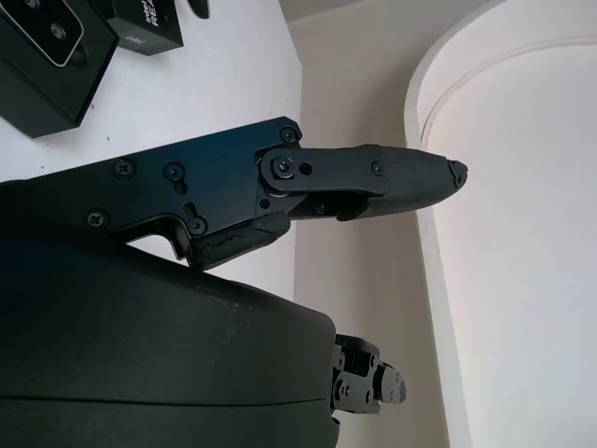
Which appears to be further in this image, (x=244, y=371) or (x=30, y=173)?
(x=30, y=173)

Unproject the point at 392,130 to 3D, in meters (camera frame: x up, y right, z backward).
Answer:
(0.195, 0.177, -0.755)

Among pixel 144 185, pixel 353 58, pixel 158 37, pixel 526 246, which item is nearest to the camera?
pixel 144 185

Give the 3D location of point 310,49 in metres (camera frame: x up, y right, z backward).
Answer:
(0.442, 0.009, -0.924)

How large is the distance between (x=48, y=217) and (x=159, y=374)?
1.35 inches

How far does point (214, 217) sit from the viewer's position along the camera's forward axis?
0.08 m

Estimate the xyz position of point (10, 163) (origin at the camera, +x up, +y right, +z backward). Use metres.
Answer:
(0.036, -0.174, -0.213)

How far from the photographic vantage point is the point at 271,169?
0.09 metres

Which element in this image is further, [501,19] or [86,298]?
[501,19]

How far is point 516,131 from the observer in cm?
59.6

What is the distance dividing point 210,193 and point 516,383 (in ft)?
1.79

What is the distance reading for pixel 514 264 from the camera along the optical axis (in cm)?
52.9

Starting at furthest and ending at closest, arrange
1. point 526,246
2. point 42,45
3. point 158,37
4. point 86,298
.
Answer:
point 526,246, point 158,37, point 42,45, point 86,298

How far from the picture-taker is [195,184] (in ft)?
0.26

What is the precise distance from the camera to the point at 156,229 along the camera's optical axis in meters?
0.08

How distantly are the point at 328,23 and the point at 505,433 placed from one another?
93.7 centimetres

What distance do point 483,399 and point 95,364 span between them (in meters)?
0.55

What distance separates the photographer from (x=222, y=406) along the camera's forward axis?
0.212 ft

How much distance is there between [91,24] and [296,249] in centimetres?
52.0

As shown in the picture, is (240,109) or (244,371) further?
(240,109)

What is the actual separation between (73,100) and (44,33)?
0.04 metres

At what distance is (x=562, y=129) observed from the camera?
0.58m

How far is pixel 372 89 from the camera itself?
81.2 cm
